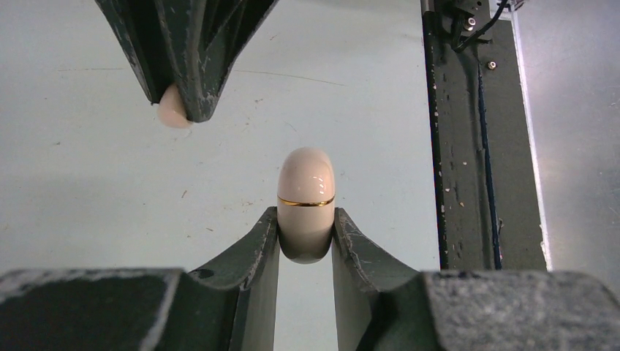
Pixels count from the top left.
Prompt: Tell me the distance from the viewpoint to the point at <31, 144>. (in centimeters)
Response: 25.0cm or so.

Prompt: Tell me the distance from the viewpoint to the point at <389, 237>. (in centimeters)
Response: 30.2cm or so.

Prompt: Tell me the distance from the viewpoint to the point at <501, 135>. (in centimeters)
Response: 35.2cm or so.

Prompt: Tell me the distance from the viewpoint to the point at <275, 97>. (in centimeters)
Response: 30.6cm or so.

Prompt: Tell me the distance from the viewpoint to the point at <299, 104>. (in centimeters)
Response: 31.0cm or so.

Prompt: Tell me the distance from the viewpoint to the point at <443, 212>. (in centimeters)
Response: 31.9cm or so.

